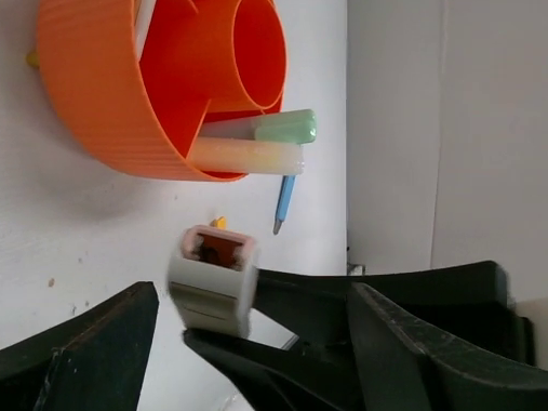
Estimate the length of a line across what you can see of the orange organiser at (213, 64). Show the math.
Physical size ≈ 13.8 cm
Edge pixels: (43, 80), (283, 80)
Size in the image = 283 - 43 = 240 px
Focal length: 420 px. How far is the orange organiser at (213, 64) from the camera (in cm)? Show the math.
Depth = focal length * physical size / size in the image = 420 * 13.8 / 240 = 24.1 cm
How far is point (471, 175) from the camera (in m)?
0.743
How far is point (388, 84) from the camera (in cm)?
75.3
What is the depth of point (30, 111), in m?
0.245
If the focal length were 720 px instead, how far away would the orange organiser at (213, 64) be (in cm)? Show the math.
Depth = focal length * physical size / size in the image = 720 * 13.8 / 240 = 41.4 cm
